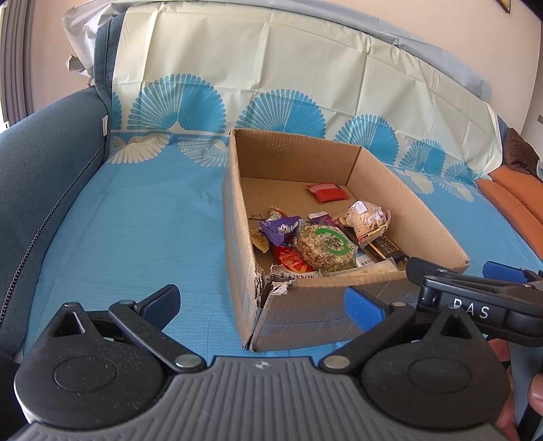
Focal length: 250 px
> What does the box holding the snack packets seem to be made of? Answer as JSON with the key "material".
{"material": "cardboard"}
> Let me know the depth of the red packet at (326, 192). I need it in cm.
Roughly 48.6 centimeters.
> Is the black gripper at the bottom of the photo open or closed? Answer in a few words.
It is open.
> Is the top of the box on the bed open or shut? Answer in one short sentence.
The top of the box is open.
